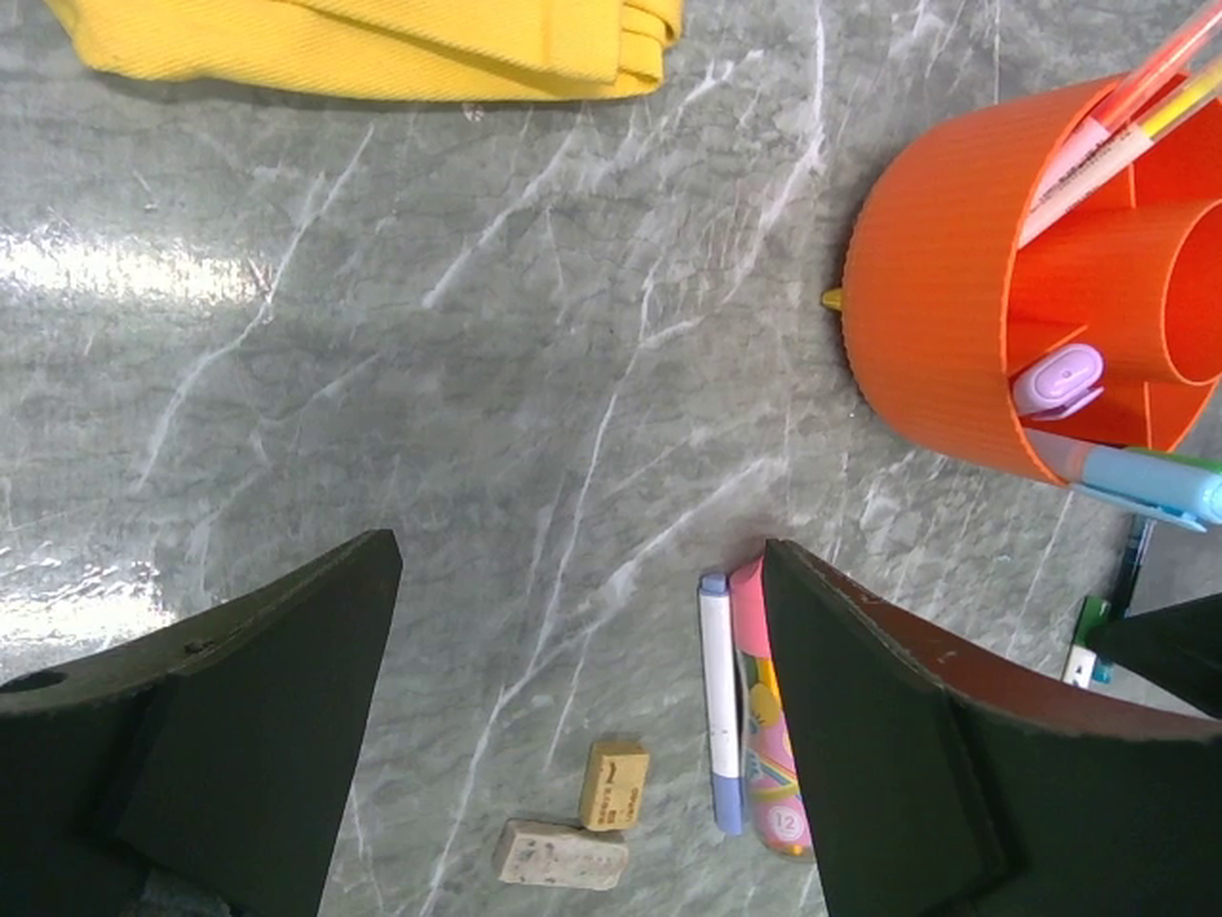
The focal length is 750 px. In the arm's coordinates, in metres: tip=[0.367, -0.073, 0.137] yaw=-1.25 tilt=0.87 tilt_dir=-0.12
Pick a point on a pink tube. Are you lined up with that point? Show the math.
Pink tube: pixel (772, 772)
Where the gripper would land if lowered vertically: (430, 475)
Gap right in the image ≈ 0.133 m
Gap up in the image ≈ -0.127 m
Image right, in the arm's axes = (cos(yaw), sin(yaw)) = (cos(-1.25), sin(-1.25)) = (0.315, -0.949)
Image up, in the arm's axes = (-sin(yaw), cos(yaw)) = (0.949, 0.315)
Move = gap right × image right + gap up × image up = 0.133 × (0.315, -0.949) + (-0.127) × (0.949, 0.315) = (-0.079, -0.166) m
Goal = tip + move = (0.367, -0.073) + (-0.079, -0.166) = (0.288, -0.239) m
Length of the move = √((-0.079)² + (-0.166)²) = 0.184 m
Lined up (within 0.02 m)? 0.184 ≥ 0.02, so no
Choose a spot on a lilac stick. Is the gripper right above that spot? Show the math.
Lilac stick: pixel (1053, 384)
Where the gripper would land if lowered vertically: (430, 475)
Gap right in the image ≈ 0.162 m
Gap up in the image ≈ 0.034 m
Image right, in the arm's axes = (cos(yaw), sin(yaw)) = (cos(-1.25), sin(-1.25)) = (0.315, -0.949)
Image up, in the arm's axes = (-sin(yaw), cos(yaw)) = (0.949, 0.315)
Move = gap right × image right + gap up × image up = 0.162 × (0.315, -0.949) + 0.034 × (0.949, 0.315) = (0.083, -0.143) m
Goal = tip + move = (0.367, -0.073) + (0.083, -0.143) = (0.450, -0.216) m
Length of the move = √(0.083² + (-0.143)²) = 0.165 m
Lined up (within 0.02 m)? 0.165 ≥ 0.02, so no
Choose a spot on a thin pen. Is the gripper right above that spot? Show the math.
Thin pen: pixel (718, 698)
Where the gripper would land if lowered vertically: (430, 475)
Gap right in the image ≈ 0.122 m
Gap up in the image ≈ -0.103 m
Image right, in the arm's axes = (cos(yaw), sin(yaw)) = (cos(-1.25), sin(-1.25)) = (0.315, -0.949)
Image up, in the arm's axes = (-sin(yaw), cos(yaw)) = (0.949, 0.315)
Move = gap right × image right + gap up × image up = 0.122 × (0.315, -0.949) + (-0.103) × (0.949, 0.315) = (-0.059, -0.148) m
Goal = tip + move = (0.367, -0.073) + (-0.059, -0.148) = (0.308, -0.221) m
Length of the move = √((-0.059)² + (-0.148)²) = 0.159 m
Lined up (within 0.02 m)? 0.159 ≥ 0.02, so no
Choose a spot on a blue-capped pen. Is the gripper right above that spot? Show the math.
Blue-capped pen: pixel (1154, 491)
Where the gripper would land if lowered vertically: (430, 475)
Gap right in the image ≈ 0.200 m
Gap up in the image ≈ 0.001 m
Image right, in the arm's axes = (cos(yaw), sin(yaw)) = (cos(-1.25), sin(-1.25)) = (0.315, -0.949)
Image up, in the arm's axes = (-sin(yaw), cos(yaw)) = (0.949, 0.315)
Move = gap right × image right + gap up × image up = 0.200 × (0.315, -0.949) + 0.001 × (0.949, 0.315) = (0.064, -0.189) m
Goal = tip + move = (0.367, -0.073) + (0.064, -0.189) = (0.431, -0.262) m
Length of the move = √(0.064² + (-0.189)²) = 0.200 m
Lined up (within 0.02 m)? 0.200 ≥ 0.02, so no
